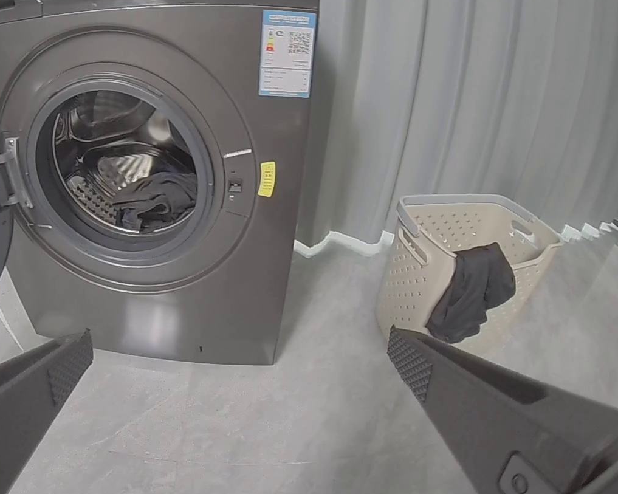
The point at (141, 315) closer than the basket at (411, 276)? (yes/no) Yes.
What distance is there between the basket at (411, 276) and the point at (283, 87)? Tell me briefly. Estimated: 0.516 m.
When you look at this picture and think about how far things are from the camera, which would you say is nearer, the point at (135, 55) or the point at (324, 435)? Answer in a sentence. It looks like the point at (135, 55) is nearer.
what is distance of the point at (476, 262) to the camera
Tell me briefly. Close to 0.571 m.
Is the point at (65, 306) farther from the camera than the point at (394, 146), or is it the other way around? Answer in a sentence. I'd go with the point at (394, 146).
